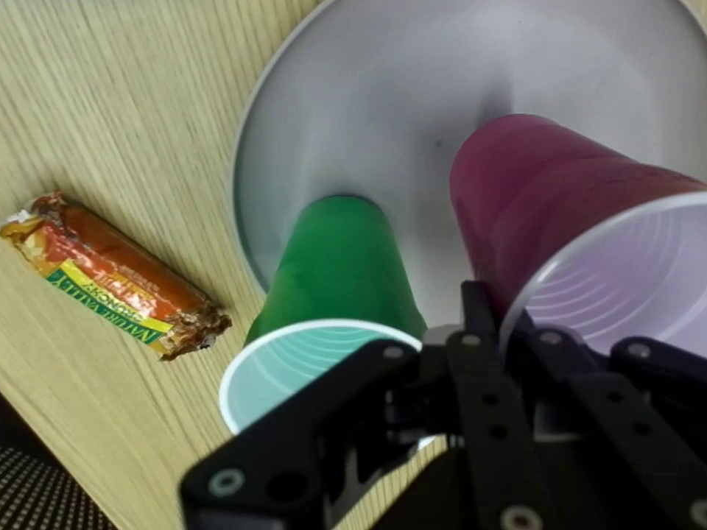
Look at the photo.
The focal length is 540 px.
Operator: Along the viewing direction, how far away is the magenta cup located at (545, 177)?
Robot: ~154 mm
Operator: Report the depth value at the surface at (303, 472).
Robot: ~90 mm
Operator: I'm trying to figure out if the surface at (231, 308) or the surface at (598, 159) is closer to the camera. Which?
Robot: The surface at (598, 159)
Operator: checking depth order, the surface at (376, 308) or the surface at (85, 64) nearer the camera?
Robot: The surface at (376, 308)
